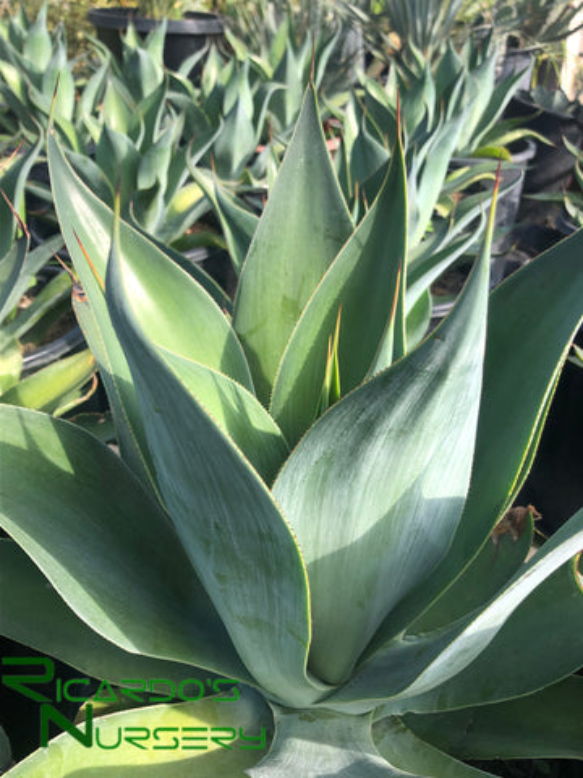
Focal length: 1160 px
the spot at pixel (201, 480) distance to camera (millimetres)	744
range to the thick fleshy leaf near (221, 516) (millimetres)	758
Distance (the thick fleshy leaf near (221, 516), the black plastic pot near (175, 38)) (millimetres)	2966
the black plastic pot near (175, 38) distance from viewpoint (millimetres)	3483
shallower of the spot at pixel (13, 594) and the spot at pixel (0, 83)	spot at pixel (13, 594)
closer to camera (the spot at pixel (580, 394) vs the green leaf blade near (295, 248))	green leaf blade near (295, 248)
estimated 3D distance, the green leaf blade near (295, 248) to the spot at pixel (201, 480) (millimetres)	254
